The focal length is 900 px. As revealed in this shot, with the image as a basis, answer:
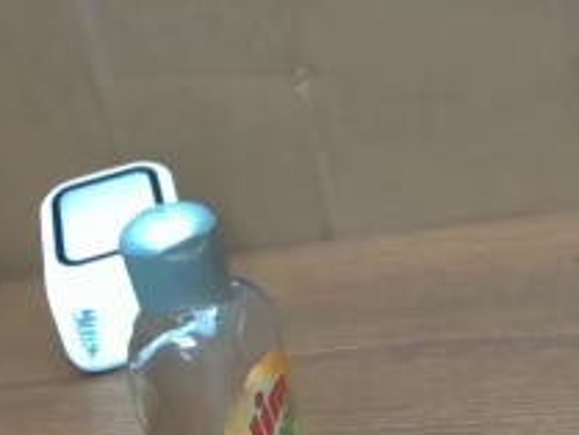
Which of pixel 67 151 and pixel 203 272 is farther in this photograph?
pixel 67 151

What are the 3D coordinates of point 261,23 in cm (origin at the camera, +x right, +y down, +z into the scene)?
(-1.9, -12.8, 61.2)

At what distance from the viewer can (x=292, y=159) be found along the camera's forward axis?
0.65m

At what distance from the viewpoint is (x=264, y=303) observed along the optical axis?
0.975ft

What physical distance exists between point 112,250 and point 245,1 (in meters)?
0.19

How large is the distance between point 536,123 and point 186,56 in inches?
9.46

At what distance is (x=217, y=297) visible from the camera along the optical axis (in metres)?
0.28

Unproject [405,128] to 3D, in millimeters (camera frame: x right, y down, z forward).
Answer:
(79, -59, 618)

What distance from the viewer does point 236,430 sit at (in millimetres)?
283

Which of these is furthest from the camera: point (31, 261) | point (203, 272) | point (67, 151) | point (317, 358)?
point (31, 261)

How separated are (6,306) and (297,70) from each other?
283 millimetres

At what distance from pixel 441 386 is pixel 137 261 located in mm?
229

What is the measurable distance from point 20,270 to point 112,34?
8.82 inches

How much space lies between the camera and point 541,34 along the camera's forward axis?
573 mm

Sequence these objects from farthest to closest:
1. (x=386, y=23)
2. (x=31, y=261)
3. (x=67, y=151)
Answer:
(x=31, y=261) → (x=67, y=151) → (x=386, y=23)

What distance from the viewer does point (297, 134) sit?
2.092ft

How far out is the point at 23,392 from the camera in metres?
0.55

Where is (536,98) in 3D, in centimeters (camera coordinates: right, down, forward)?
(15.9, -7.6, 58.9)

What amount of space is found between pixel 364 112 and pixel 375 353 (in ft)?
0.62

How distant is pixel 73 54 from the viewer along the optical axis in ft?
2.15

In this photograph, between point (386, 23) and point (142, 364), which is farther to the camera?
point (386, 23)

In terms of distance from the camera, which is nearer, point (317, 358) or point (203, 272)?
point (203, 272)

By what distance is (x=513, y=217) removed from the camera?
62.5cm
